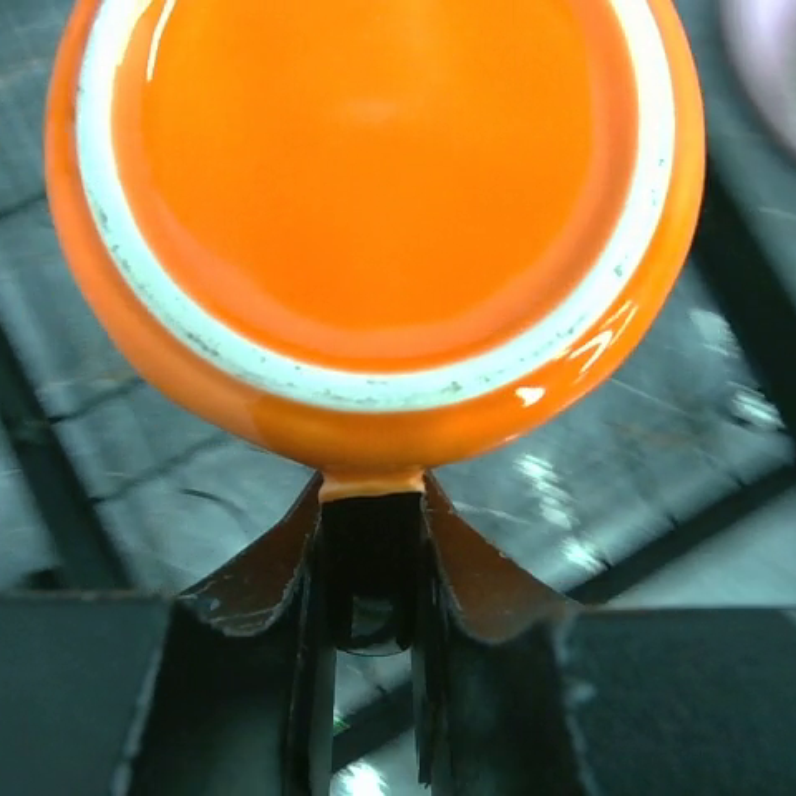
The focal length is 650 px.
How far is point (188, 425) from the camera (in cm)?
29.2
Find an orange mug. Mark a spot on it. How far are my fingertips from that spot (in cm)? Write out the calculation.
Where the fingertips would meet: pixel (375, 482), depth ≈ 14.9 cm
Orange mug: pixel (378, 231), depth ≈ 8.3 cm
Forward = object depth - fingertip depth = 8.3 - 14.9 = -6.6 cm
Right of the fingertips ≈ 0.1 cm
Down from the fingertips ≈ -4.0 cm
Total distance = √(forward² + right² + down²) = √((-6.6)² + 0.1² + (-4.0)²) = 7.7 cm
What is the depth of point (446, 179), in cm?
8.2
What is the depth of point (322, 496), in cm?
10.5
